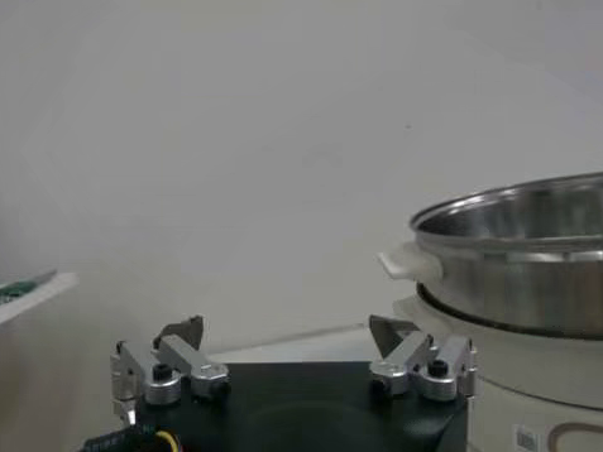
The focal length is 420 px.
Operator: How wide do my fingers need to spread to hold the handle at (408, 263)?
Robot: 5.7 cm
Operator: please estimate depth for the handle at (408, 263)
Robot: 38.5 cm
